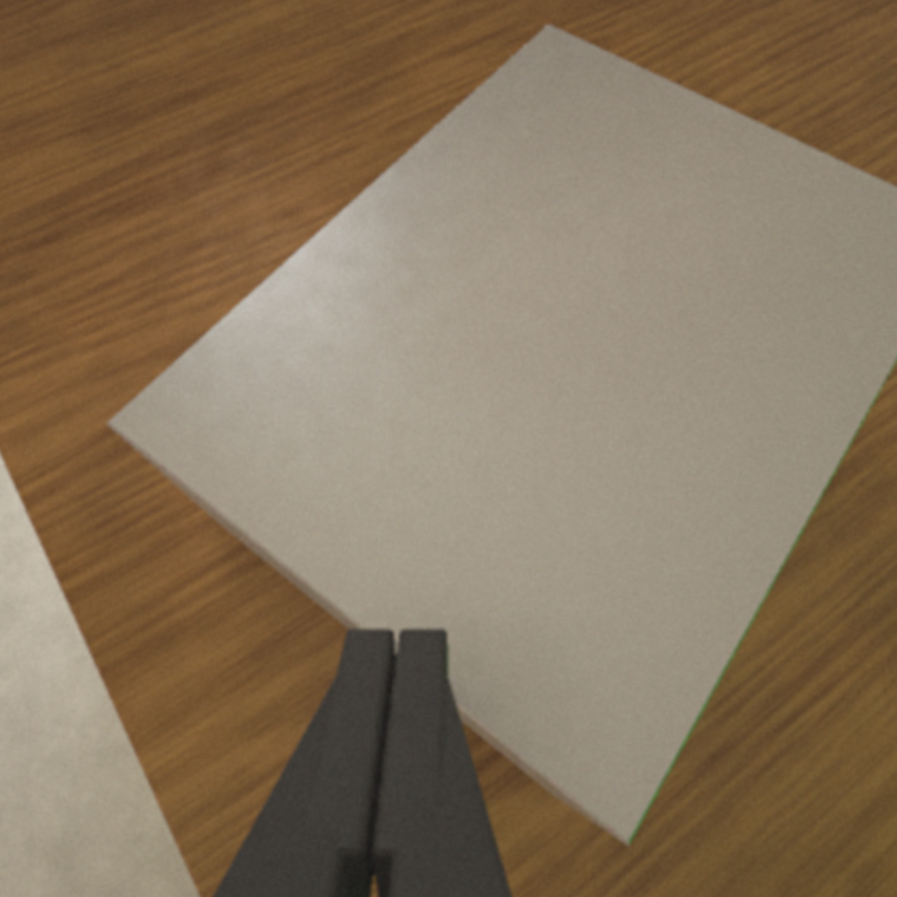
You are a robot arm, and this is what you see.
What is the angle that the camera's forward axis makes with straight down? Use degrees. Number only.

26

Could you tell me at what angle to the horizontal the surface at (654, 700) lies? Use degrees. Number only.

0

